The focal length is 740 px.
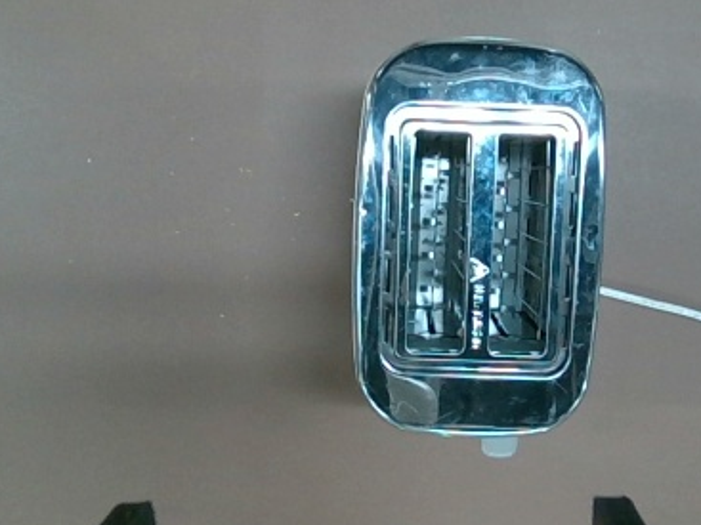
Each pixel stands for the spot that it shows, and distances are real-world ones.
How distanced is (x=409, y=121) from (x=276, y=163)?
217 mm

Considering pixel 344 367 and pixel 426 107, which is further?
pixel 344 367

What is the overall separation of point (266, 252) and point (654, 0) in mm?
396

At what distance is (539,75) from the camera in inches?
17.48

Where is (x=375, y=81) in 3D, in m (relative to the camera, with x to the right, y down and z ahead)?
(0.016, -0.111, 0.451)

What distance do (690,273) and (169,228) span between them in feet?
1.495

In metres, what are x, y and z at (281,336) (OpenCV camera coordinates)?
(-0.059, 0.065, 0.659)

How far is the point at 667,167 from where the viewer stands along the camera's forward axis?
24.13 inches

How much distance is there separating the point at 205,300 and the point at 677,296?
0.413m

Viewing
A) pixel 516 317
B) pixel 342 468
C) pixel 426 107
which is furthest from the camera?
pixel 342 468

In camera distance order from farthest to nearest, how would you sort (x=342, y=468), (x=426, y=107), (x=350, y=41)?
1. (x=342, y=468)
2. (x=350, y=41)
3. (x=426, y=107)

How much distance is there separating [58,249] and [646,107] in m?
0.522

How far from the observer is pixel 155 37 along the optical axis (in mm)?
637

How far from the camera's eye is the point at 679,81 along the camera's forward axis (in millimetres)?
604

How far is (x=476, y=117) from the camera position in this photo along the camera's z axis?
0.448m

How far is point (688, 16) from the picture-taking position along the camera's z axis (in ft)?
1.958

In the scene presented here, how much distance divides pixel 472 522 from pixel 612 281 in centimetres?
25.0

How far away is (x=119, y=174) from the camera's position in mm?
653

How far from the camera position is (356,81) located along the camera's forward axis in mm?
627

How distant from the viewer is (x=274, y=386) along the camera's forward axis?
665 mm

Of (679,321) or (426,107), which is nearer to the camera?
(426,107)

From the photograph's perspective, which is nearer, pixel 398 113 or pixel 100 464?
pixel 398 113

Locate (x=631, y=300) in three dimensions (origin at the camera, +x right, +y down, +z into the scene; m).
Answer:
(0.246, 0.033, 0.627)
